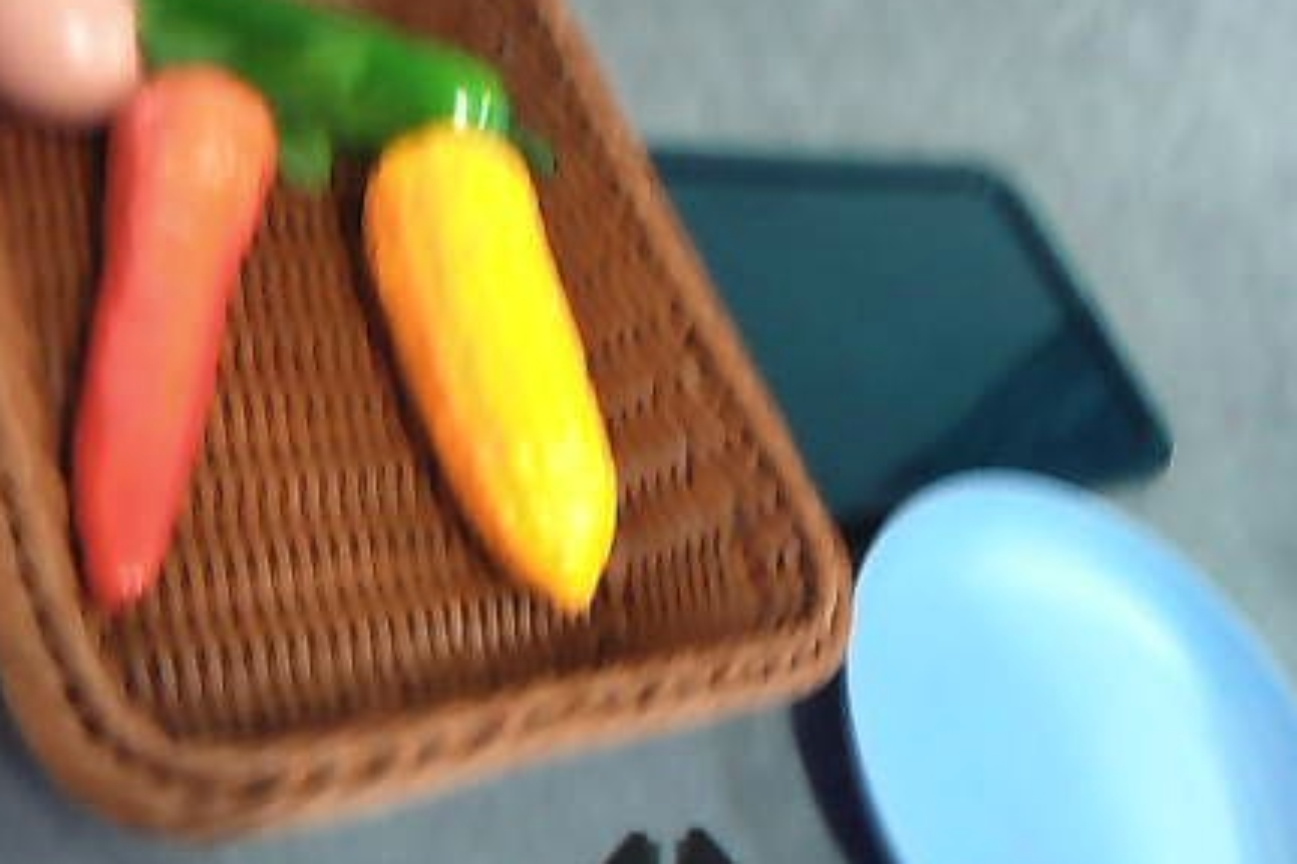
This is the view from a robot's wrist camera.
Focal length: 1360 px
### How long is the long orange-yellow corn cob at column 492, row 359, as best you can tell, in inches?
close to 5.5 inches

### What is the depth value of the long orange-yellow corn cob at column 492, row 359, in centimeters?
Depth: 35.0 centimeters.

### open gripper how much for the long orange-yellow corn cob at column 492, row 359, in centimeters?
Probably around 4.8 centimeters.

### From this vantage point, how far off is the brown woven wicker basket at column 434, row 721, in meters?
0.277 meters or so.

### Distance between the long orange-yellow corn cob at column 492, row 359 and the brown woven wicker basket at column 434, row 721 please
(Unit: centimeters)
About 11.1 centimeters, straight-line.

